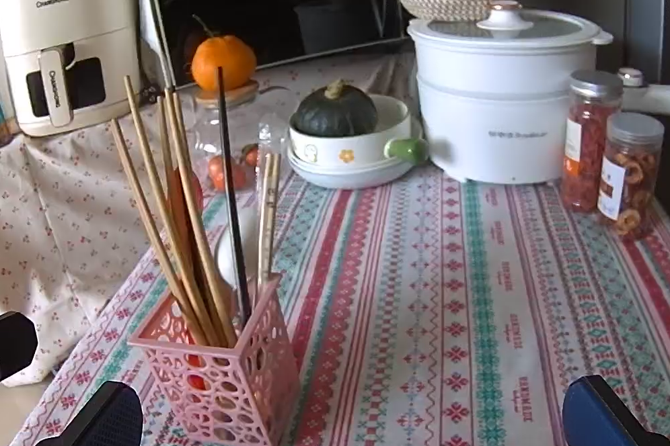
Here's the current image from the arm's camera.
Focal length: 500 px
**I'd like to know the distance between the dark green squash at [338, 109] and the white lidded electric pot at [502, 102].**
197 mm

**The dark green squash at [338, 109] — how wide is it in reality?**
101 mm

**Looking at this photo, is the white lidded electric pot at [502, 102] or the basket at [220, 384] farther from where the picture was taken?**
the white lidded electric pot

